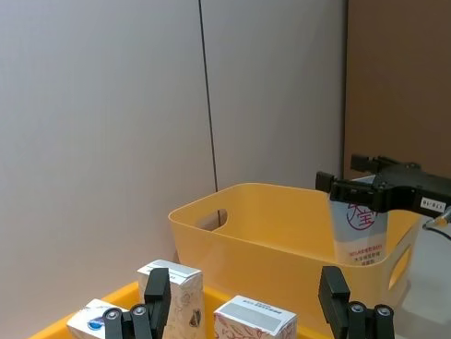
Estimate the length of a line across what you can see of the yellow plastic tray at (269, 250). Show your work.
Real size ≈ 31.6 cm
Edges: (172, 227), (407, 282)
Size in the image = √((407 - 172)² + (282 - 227)²) = 241 px
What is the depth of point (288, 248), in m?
0.625
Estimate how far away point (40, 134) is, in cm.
37.9
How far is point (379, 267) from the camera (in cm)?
34.9
